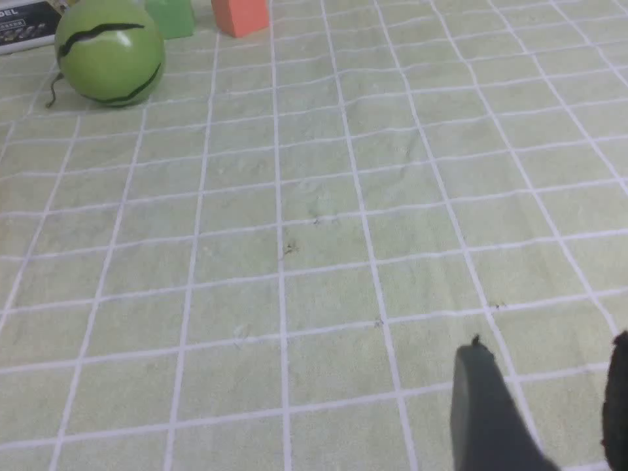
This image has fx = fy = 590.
distance from camera to the spot at pixel (272, 424)?
=> ~24.0 centimeters
Along the viewing direction, how far away is the spot at pixel (99, 327)?
=> ~29.2 centimeters
Need depth of the spot at pixel (490, 283) from the camera.
=> ~28.0 centimeters
Say the depth of the spot at pixel (144, 362).
=> ~27.2 centimeters
Range to the spot at pixel (31, 38)?
=> ~55.5 centimeters
Depth ordering question: the spot at pixel (493, 275) in front of the spot at pixel (102, 40) relative to the camera? Return a boolean.
=> true
